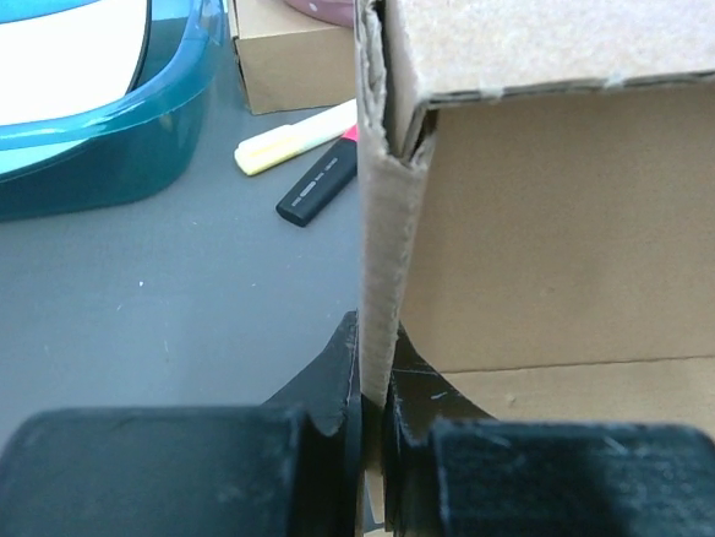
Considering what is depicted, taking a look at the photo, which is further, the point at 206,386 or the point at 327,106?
the point at 327,106

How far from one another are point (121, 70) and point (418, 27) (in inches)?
13.37

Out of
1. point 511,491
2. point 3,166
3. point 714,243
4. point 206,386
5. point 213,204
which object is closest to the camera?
point 511,491

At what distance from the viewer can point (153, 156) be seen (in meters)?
0.311

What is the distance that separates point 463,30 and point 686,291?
16.9 centimetres

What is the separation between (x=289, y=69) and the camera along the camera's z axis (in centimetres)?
35.4

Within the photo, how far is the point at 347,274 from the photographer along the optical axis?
286mm

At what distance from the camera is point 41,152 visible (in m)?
0.264

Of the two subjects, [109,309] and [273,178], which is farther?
[273,178]

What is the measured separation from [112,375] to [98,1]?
32.9 centimetres

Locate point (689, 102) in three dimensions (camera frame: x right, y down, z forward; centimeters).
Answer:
(9.1, -4.5, 12.6)

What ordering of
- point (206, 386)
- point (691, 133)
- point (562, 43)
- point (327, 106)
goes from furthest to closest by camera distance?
1. point (327, 106)
2. point (206, 386)
3. point (691, 133)
4. point (562, 43)

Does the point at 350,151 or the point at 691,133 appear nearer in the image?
the point at 691,133

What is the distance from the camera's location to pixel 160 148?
0.314 m

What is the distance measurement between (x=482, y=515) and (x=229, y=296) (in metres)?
0.263

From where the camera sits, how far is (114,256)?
0.299 m

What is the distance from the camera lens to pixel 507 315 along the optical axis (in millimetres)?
187

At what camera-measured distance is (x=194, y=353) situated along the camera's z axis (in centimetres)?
25.8

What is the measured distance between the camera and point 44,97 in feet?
1.075

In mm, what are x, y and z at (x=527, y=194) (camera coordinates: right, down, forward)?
(53, -23, 146)

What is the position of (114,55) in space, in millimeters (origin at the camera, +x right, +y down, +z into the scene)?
(-177, -155, 348)

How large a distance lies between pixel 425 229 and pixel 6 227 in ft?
0.984

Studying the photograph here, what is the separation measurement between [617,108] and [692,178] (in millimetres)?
39
